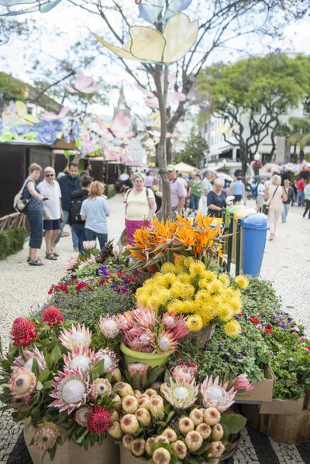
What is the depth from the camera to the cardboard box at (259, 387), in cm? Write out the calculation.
Edge pixels: (235, 402), (271, 368)
Actual size across the line of sight ≈ 29.8 cm
Size in pixels = √((271 - 235)² + (402 - 368)²) = 50 px
Focal length ≈ 430 px
Distance = focal length · actual size / size in pixels = 430 · 29.8 / 50 = 256.3 cm
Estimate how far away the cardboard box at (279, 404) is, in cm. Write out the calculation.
Edge pixels: (259, 407), (303, 405)
Actual size across the line of sight ≈ 27.7 cm
Size in pixels = √((303 - 259)² + (407 - 405)²) = 44 px
Distance = focal length · actual size / size in pixels = 430 · 27.7 / 44 = 270.7 cm
